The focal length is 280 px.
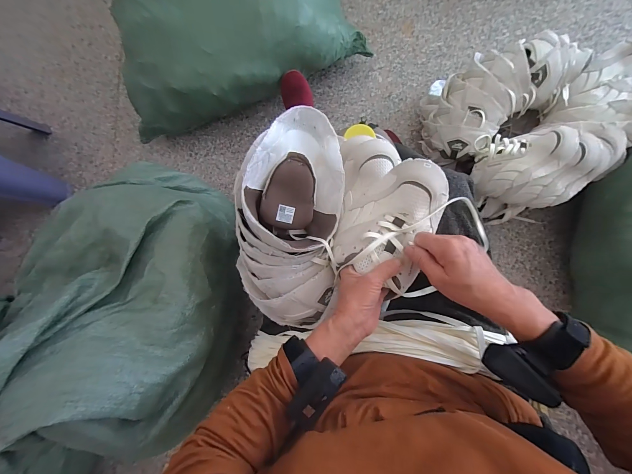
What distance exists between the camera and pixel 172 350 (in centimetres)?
46.1

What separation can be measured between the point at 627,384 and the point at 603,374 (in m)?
0.016

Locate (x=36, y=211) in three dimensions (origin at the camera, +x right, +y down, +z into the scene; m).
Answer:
(-0.964, -0.089, 0.967)

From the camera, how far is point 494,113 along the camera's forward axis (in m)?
0.615

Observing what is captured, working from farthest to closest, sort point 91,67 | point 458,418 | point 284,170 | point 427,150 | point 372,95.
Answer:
point 91,67, point 372,95, point 427,150, point 284,170, point 458,418

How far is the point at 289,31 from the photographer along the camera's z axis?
70.3cm

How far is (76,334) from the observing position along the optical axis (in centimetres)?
42.1

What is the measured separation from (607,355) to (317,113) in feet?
1.401

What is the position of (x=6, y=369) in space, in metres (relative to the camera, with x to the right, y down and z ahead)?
(-0.403, 0.172, 0.364)

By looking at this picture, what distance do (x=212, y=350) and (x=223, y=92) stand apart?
0.656 metres

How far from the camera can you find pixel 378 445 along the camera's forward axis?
27.4 centimetres

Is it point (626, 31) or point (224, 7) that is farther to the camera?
point (626, 31)

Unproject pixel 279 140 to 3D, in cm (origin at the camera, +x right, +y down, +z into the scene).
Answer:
(-5.3, -14.0, 40.5)

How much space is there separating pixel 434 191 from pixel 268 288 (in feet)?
0.931

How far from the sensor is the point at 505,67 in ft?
1.939

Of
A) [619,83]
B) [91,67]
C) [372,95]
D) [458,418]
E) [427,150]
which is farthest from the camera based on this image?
[91,67]

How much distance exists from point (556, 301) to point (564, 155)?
44.0 cm

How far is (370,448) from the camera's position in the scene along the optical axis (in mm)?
273

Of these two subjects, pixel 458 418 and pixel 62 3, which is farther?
pixel 62 3

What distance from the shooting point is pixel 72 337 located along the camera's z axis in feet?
1.358

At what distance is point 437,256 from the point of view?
33.9 cm

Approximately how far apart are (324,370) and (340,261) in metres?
0.156

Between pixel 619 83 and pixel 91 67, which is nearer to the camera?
pixel 619 83
